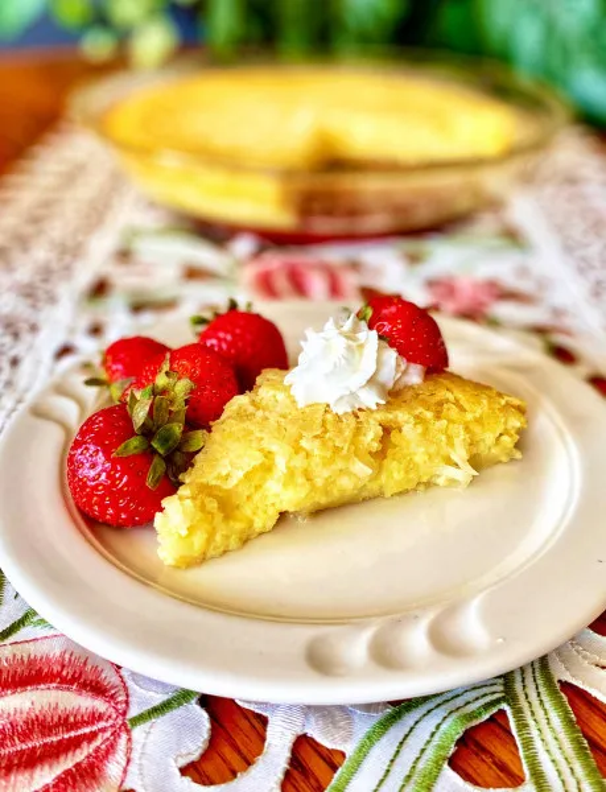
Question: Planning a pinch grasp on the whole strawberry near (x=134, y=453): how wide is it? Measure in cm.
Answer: 3.2 cm.

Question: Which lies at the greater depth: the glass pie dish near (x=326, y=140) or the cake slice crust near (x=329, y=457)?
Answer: The glass pie dish.

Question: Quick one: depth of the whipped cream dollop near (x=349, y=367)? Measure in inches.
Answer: 15.6 in.

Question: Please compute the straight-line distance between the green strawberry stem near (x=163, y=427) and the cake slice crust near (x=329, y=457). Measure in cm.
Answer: 4.9 cm.

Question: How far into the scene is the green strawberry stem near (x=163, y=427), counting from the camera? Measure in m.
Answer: 0.377 m.

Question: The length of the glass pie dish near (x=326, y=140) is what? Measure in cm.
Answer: 22.4 cm.

